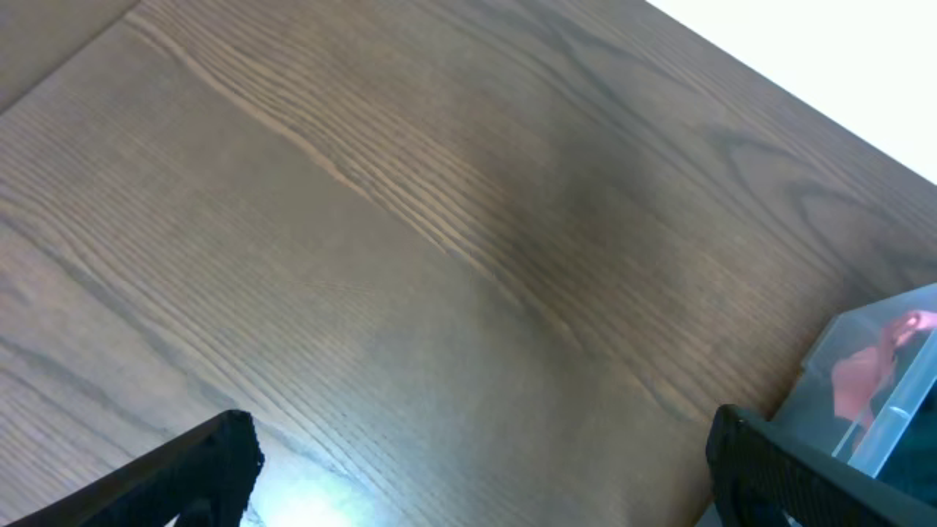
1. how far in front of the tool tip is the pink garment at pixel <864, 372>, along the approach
approx. 183 millimeters
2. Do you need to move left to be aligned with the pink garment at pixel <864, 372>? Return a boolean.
false
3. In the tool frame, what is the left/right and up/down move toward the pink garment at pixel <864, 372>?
right: 265 millimeters, then down: 133 millimeters
